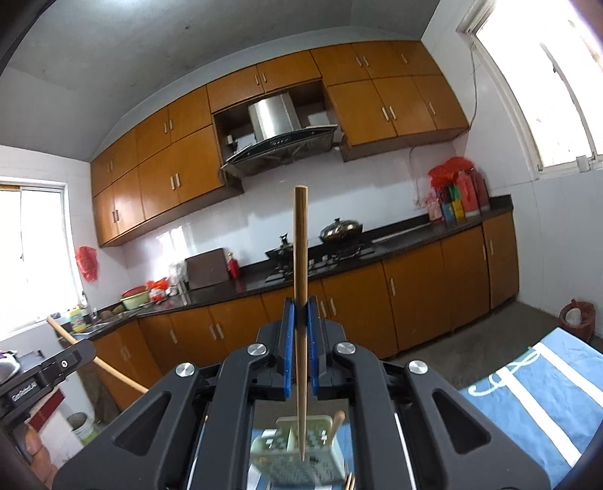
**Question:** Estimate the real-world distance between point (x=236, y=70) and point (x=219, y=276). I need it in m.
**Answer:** 1.796 meters

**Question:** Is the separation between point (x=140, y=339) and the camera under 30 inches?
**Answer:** no

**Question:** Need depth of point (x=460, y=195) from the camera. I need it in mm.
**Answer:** 1500 millimeters

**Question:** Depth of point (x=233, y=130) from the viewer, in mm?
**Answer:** 1895 millimeters

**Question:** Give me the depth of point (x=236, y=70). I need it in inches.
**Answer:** 58.8 inches

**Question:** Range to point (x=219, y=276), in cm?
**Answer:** 193.8 centimeters

